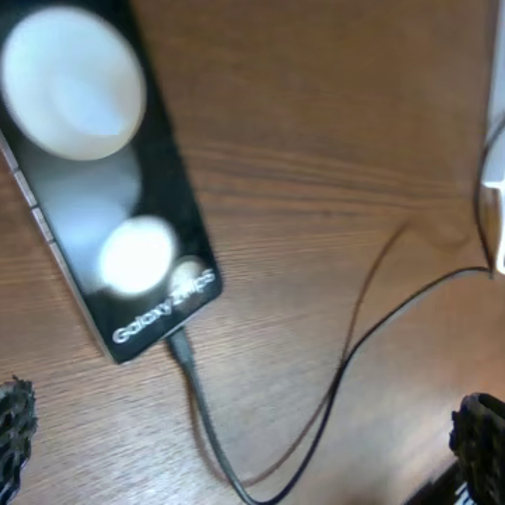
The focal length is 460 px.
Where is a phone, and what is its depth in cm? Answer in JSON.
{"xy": [51, 55], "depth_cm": 16.8}
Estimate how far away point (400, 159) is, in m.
0.364
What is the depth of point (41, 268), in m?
0.184
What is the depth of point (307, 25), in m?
0.272
